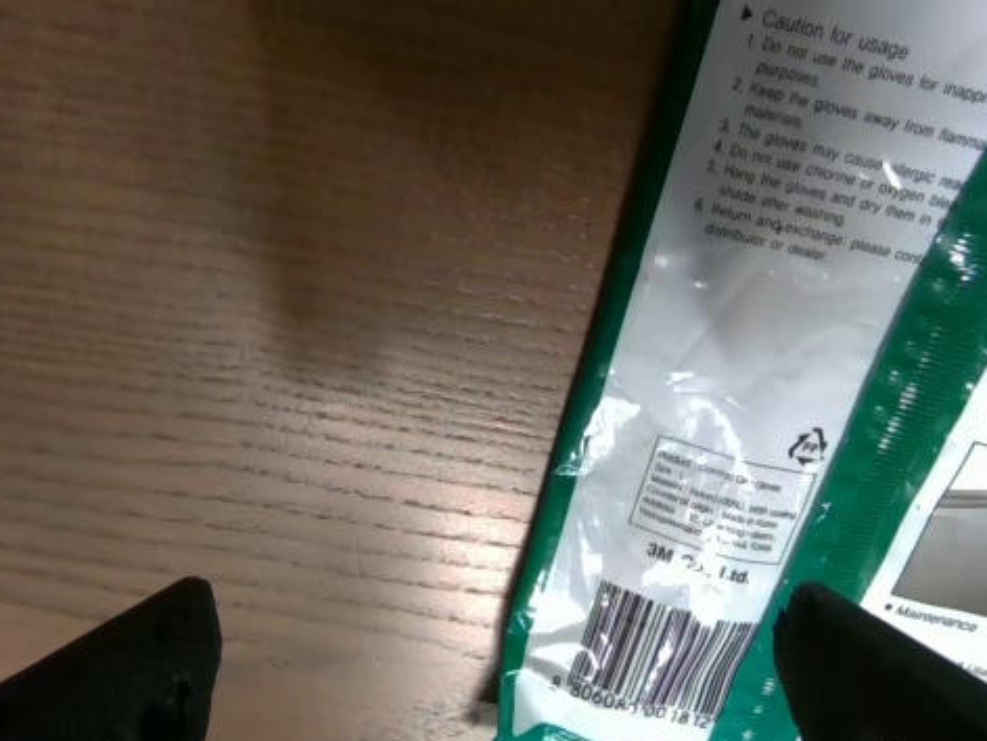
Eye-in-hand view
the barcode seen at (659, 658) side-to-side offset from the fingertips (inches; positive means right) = +1.5
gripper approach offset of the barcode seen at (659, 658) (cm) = 3.8
